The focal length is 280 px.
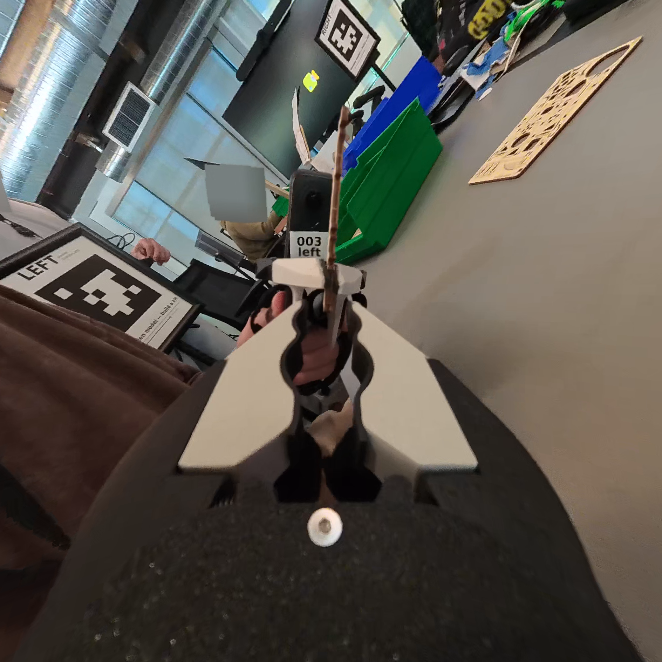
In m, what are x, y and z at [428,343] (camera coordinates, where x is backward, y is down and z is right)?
(-0.279, 0.013, 0.096)

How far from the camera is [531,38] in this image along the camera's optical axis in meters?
0.531

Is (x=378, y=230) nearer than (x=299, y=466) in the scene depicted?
No

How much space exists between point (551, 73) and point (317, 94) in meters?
3.697

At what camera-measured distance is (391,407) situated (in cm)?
7.7

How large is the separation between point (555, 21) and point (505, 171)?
1.353 feet

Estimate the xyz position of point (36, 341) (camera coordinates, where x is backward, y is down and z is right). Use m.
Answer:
(-0.262, 0.010, -0.275)

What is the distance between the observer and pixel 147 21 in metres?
3.480

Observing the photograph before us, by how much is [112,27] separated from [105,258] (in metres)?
3.312

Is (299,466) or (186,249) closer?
(299,466)

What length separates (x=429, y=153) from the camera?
545mm

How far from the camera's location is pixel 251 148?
4582mm

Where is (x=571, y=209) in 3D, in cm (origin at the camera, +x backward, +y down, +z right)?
(-23.7, -10.1, 20.0)

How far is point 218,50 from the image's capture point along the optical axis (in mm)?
4008

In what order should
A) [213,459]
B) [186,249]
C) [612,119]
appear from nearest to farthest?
[213,459], [612,119], [186,249]

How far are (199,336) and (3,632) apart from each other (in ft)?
2.240

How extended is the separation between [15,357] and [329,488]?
287 millimetres

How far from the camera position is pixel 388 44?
420.5cm

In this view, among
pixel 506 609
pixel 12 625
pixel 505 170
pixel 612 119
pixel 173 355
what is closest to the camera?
pixel 506 609

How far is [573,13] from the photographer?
0.420 meters

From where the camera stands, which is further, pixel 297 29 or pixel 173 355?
pixel 297 29

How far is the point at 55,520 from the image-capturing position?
0.186 metres

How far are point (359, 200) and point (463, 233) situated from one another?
0.192 m
